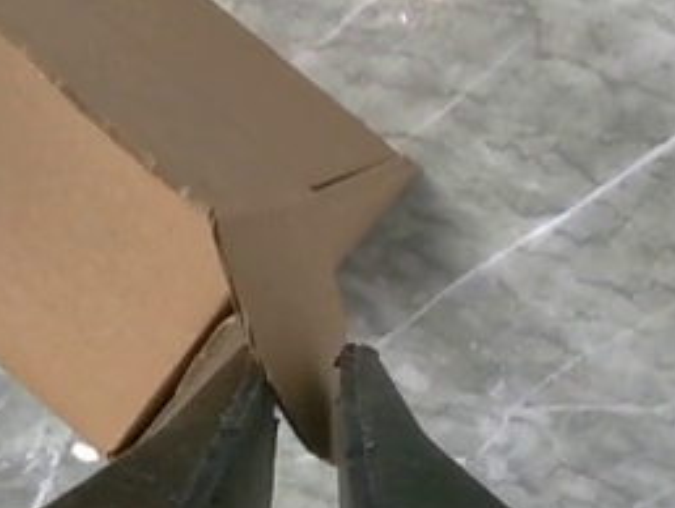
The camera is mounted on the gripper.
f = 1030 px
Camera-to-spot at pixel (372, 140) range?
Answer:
approx. 10.3 inches
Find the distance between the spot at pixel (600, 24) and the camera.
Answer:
approx. 10.2 inches
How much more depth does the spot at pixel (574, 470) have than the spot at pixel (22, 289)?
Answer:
approx. 3.4 inches
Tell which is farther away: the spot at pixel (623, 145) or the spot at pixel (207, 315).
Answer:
the spot at pixel (623, 145)
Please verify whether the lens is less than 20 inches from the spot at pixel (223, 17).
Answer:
yes
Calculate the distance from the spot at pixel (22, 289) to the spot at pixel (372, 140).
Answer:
approx. 4.2 inches
